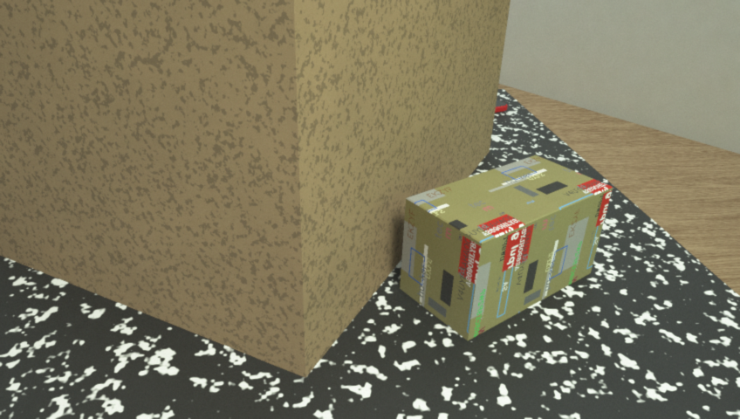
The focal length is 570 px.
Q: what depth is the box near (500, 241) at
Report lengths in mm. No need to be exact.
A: 348
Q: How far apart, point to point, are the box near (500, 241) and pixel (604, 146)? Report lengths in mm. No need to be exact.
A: 2533
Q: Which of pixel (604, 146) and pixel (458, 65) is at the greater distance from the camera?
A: pixel (604, 146)
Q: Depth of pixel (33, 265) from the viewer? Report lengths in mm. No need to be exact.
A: 428
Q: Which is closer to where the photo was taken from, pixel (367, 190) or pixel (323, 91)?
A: pixel (323, 91)
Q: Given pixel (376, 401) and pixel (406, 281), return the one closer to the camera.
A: pixel (376, 401)
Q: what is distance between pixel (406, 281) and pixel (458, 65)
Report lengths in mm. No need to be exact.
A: 187
